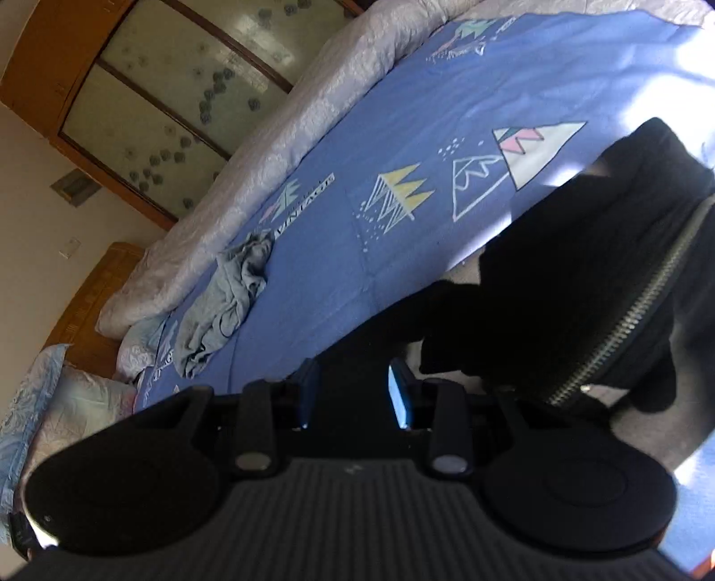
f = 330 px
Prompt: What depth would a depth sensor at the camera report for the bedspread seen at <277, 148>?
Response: 79.5 cm

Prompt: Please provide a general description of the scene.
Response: The photo shows a tilted view of a bed with a patterned cover, on which a dark garment with a zipper and a smaller crumpled piece of cloth are lying. Pillows and a wooden headboard are visible at the left, and a wooden-framed cabinet with decorated panels stands beyond the bed. A black gripper occupies the bottom of the view.

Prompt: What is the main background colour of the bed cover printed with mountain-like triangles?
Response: Blue

